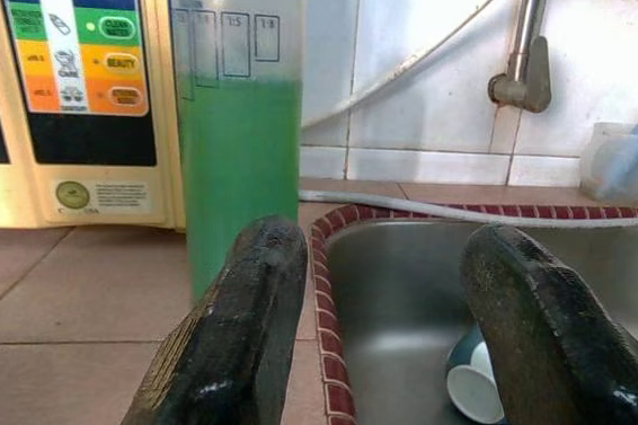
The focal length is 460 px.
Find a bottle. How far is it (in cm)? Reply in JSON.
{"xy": [236, 27], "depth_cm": 18.7}
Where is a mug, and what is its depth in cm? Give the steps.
Position in the image: (471, 388)
Opposite edges: (460, 340), (481, 422)
Size in the image = √((481 - 460)² + (422 - 340)²) = 85 px
Real size ≈ 6.8 cm
Depth = focal length · real size / size in the image = 460 · 6.8 / 85 = 36.8 cm
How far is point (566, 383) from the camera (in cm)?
6.2
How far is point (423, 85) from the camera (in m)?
0.465
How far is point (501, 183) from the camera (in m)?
0.520
